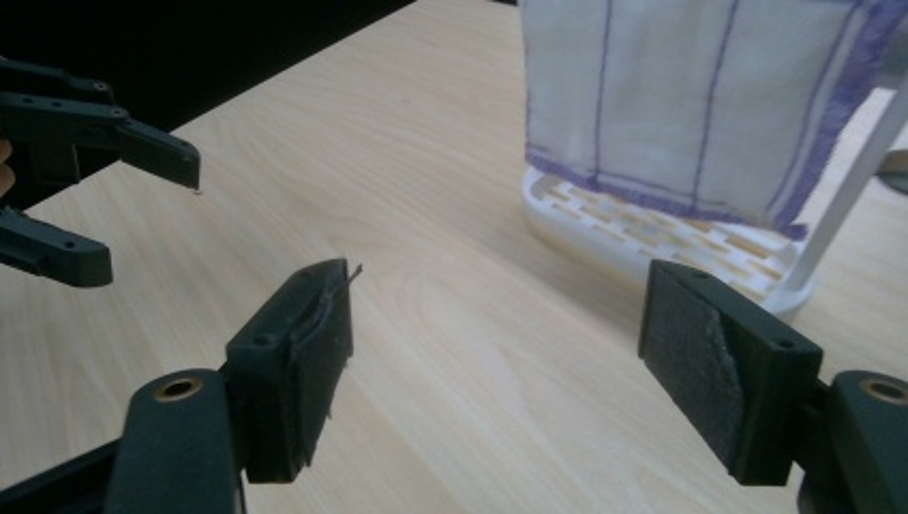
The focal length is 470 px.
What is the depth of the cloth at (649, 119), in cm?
18.0
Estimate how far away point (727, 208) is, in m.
0.182
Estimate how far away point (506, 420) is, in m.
0.229
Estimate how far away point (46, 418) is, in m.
0.279
